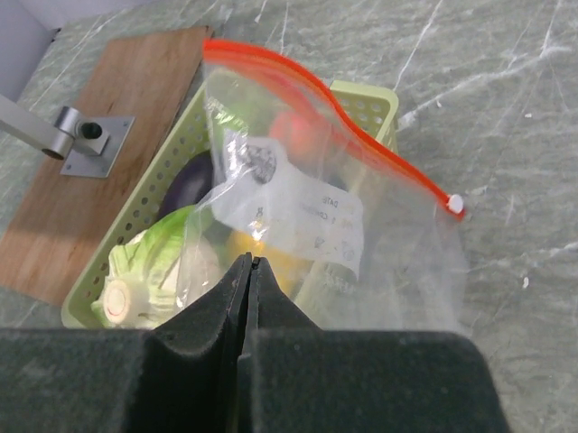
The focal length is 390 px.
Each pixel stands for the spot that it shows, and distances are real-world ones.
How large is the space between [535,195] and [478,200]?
0.042 meters

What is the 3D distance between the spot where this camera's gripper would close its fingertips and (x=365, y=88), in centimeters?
23.0

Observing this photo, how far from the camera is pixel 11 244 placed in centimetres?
52.9

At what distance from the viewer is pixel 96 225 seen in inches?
18.93

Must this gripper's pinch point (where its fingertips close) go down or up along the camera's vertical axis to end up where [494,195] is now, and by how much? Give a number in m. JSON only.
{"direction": "up", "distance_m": 0.036}

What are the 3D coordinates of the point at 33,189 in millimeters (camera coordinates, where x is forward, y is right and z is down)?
(562, -382, -40)

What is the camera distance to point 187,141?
1.333ft

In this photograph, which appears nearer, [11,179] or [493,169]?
[493,169]

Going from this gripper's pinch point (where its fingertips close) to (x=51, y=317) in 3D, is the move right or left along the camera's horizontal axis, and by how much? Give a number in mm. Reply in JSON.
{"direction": "left", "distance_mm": 275}

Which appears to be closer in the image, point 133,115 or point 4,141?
point 133,115

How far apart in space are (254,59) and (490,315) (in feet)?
0.829

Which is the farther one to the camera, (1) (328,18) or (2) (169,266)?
(1) (328,18)

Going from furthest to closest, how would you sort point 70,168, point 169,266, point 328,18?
point 70,168 > point 328,18 > point 169,266

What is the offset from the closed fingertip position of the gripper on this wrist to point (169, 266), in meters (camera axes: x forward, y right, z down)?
(0.121, -0.070, 0.017)

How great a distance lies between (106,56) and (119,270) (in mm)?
515

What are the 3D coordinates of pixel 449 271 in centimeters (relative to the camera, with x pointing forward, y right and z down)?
(30.2, 12.0, 4.1)

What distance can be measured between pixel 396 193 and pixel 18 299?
50.0cm

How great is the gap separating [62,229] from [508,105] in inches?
20.93

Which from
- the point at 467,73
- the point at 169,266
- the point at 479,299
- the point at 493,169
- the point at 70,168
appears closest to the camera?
the point at 169,266

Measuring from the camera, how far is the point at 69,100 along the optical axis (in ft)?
2.155

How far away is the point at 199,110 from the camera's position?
0.408m

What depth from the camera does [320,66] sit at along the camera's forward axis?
475 mm

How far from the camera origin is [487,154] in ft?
1.167

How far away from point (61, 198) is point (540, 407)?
0.573 metres

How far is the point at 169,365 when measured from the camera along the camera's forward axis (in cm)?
3.9

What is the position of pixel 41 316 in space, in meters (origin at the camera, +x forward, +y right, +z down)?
(0.466, -0.308, 0.124)

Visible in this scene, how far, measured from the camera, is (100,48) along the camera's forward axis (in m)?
0.695
